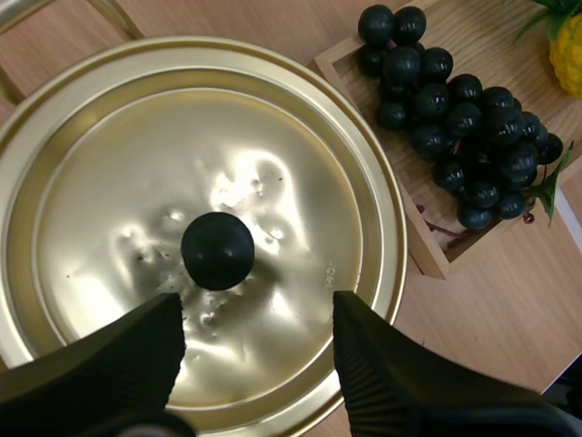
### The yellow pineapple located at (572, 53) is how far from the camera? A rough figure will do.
23 cm.

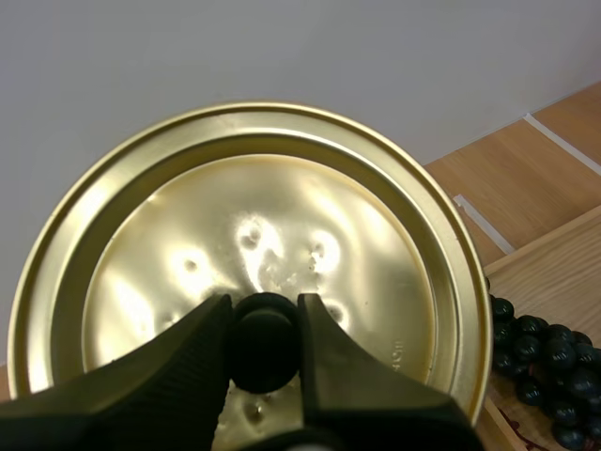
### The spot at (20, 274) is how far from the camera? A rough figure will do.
29 cm.

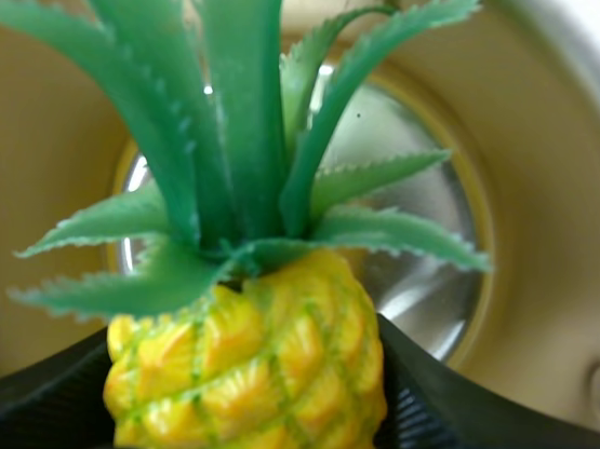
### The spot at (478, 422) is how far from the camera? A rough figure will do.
6 cm.

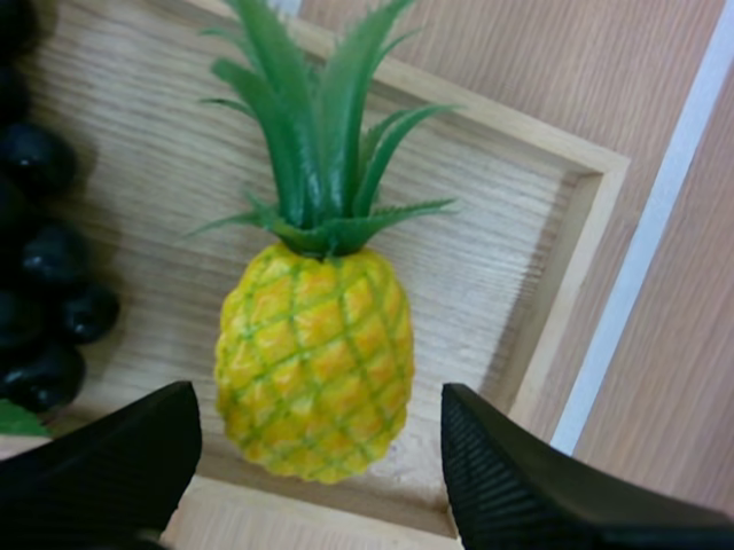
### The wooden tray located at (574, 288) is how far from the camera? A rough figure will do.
16 cm.

